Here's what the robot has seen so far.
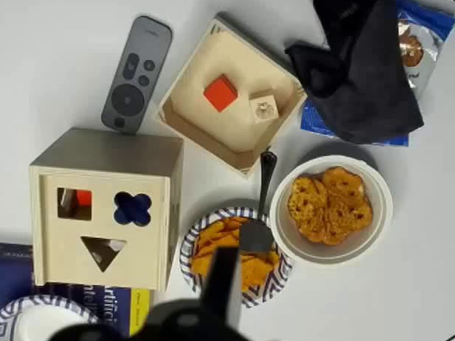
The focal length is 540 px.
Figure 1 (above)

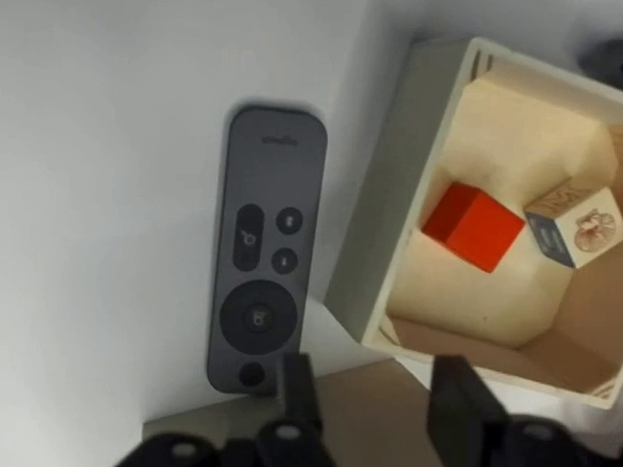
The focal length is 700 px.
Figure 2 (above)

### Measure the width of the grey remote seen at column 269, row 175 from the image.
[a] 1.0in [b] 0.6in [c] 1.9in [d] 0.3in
[c]

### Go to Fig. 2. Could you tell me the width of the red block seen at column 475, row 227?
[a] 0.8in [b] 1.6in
[b]

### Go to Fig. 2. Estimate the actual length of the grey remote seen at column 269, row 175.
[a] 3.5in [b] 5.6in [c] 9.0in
[b]

